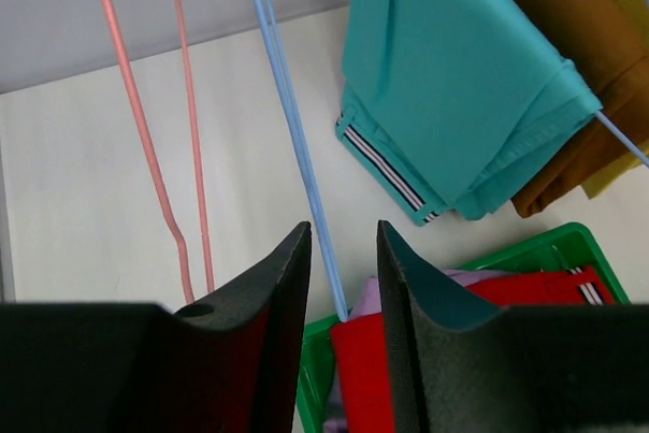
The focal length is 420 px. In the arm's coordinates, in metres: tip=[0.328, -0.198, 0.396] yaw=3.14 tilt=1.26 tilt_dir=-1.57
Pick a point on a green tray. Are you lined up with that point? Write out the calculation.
Green tray: at (564, 247)
Going straight down, the gripper lands at: (352, 305)
Offset right in the image ≈ 0.258 m
Offset up in the image ≈ 0.066 m
Image right, in the arm's axes = (cos(yaw), sin(yaw)) = (cos(3.14), sin(3.14)) = (-1.000, 0.002)
Image up, in the arm's axes = (-sin(yaw), cos(yaw)) = (-0.002, -1.000)
Move = offset right × image right + offset up × image up = 0.258 × (-1.000, 0.002) + 0.066 × (-0.002, -1.000) = (-0.258, -0.065) m
Target = tip + move = (0.328, -0.198) + (-0.258, -0.065) = (0.070, -0.263) m
Distance to move = √((-0.258)² + (-0.065)²) = 0.266 m
Lined up (within 0.02 m)? 0.266 ≥ 0.02, so no
